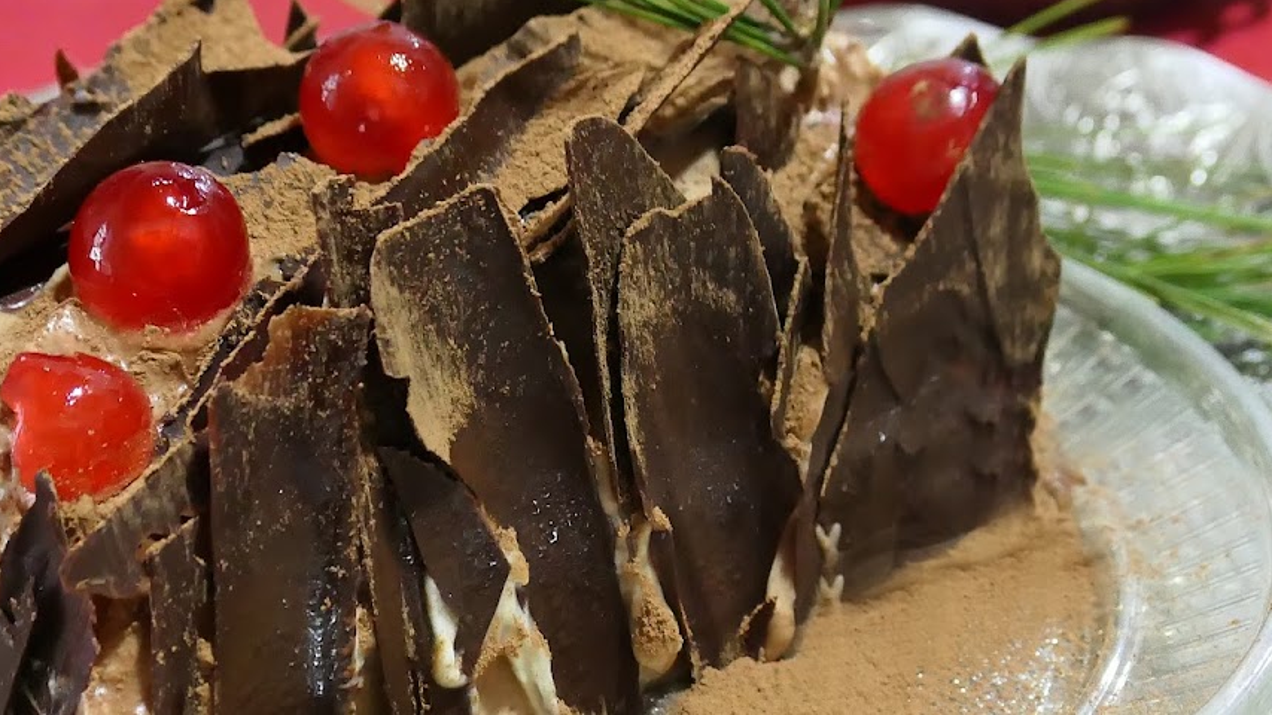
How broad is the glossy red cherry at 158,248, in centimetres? 2.0 cm.
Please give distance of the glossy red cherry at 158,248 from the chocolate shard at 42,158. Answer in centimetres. 2.7 cm.
